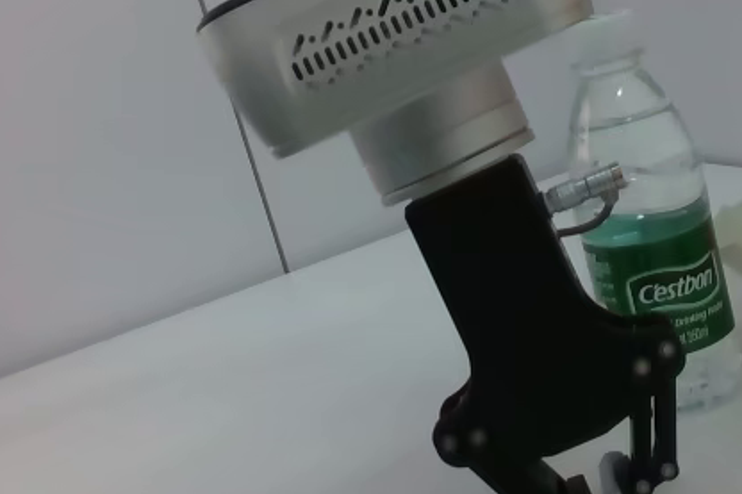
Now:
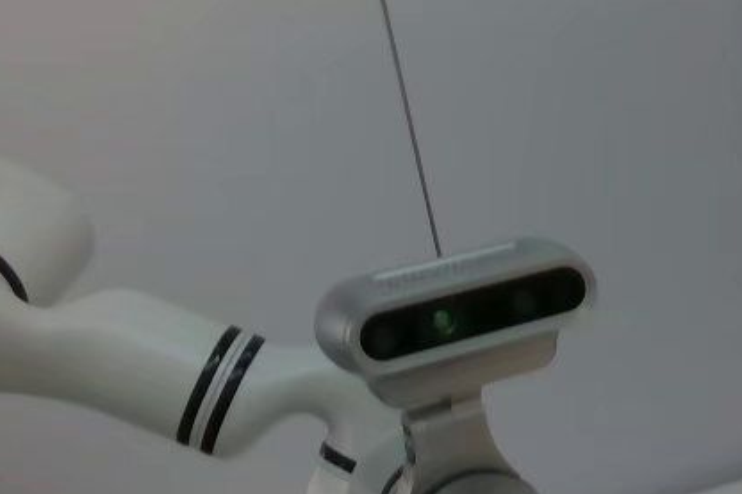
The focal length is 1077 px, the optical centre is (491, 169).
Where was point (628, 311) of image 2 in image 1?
hidden
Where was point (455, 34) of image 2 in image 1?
out of view
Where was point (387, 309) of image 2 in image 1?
moved
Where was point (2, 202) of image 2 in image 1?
out of view
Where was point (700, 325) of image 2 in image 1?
hidden
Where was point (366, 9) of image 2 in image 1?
out of view
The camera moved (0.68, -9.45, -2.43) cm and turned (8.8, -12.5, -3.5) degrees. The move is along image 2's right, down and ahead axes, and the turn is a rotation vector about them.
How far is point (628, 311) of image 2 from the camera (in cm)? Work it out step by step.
Same point in image 1: hidden, so can't triangulate
Depth by eye ≈ 95.5 cm
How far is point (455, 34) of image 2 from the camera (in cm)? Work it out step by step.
Same point in image 1: out of view, so can't triangulate
Depth by eye ≈ 92.5 cm
